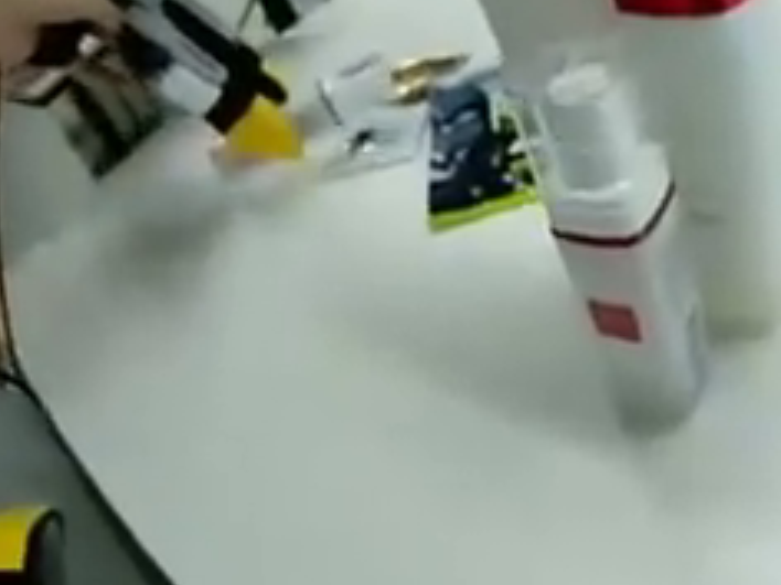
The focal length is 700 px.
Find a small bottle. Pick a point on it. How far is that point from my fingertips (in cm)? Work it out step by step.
Where the fingertips would meet: at (516, 495), depth ≈ 12.8 cm
Small bottle: at (607, 186), depth ≈ 16.6 cm
Ahead = object depth - fingertip depth = 16.6 - 12.8 = 3.8 cm
Right of the fingertips ≈ 2.4 cm
Down from the fingertips ≈ -6.1 cm
Distance = √(ahead² + right² + down²) = √(3.8² + 2.4² + (-6.1)²) = 7.6 cm
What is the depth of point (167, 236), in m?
0.459
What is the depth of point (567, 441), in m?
0.225
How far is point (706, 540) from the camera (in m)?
0.178
